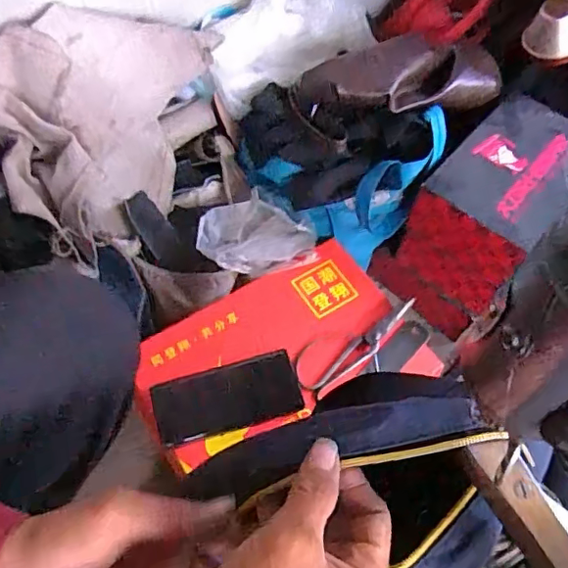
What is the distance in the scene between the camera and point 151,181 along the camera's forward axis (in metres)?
0.681

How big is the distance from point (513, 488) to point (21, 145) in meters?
0.517

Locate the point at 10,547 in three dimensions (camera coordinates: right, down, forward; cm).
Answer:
(-13.8, 13.3, 27.2)

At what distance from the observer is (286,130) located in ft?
2.146

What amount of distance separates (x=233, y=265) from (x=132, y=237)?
13.4 cm

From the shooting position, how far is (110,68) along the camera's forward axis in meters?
0.600

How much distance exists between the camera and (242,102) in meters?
0.689

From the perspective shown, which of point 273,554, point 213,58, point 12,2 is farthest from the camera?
point 213,58

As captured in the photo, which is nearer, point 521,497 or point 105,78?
point 521,497

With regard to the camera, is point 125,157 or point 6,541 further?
point 125,157

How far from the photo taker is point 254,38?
68.2 cm

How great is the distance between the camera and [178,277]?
2.143ft

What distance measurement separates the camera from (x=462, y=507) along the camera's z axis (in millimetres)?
293

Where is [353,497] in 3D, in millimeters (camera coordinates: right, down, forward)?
(37, 115, 295)

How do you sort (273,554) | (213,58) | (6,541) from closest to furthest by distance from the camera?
(273,554), (6,541), (213,58)

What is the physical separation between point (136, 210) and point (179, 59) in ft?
0.597

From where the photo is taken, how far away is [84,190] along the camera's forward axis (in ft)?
1.823

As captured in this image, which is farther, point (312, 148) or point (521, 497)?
point (312, 148)

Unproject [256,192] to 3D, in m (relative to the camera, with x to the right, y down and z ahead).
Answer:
(-0.034, -0.110, 0.670)

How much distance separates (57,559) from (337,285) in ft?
1.452

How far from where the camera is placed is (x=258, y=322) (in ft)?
2.084

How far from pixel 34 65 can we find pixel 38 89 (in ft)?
0.076

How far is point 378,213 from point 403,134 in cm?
9.4
